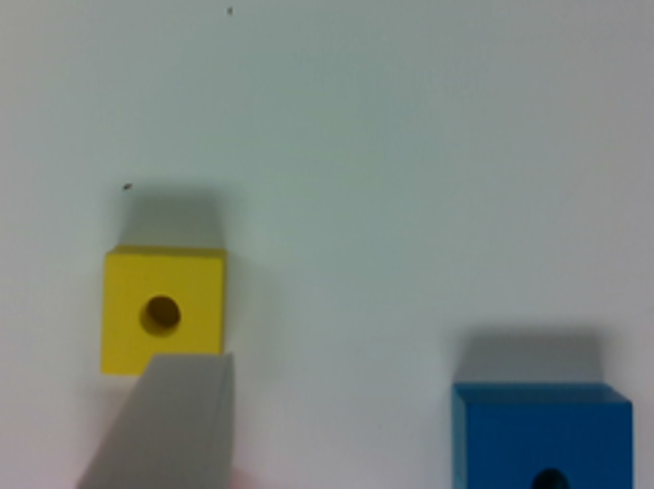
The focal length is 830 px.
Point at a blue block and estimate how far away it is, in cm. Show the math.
Position in the image: (522, 436)
Opposite edges: (455, 436), (631, 436)
Span in pixels = 631 - 455 = 176 px
Actual span: about 6.8 cm
Depth = focal length * actual span / span in pixels = 830 * 6.8 / 176 = 32.1 cm
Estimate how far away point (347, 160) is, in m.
0.367
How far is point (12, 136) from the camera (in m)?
0.367
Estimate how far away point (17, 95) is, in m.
0.367
